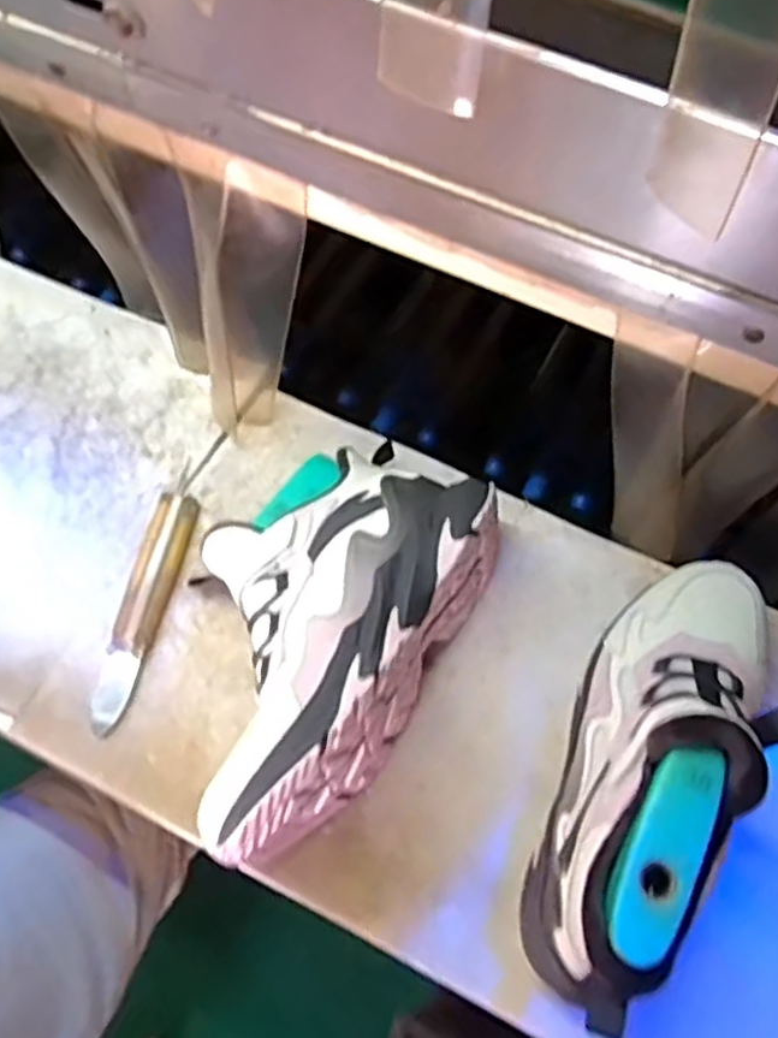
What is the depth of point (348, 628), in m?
0.440
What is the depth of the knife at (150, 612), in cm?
53.5
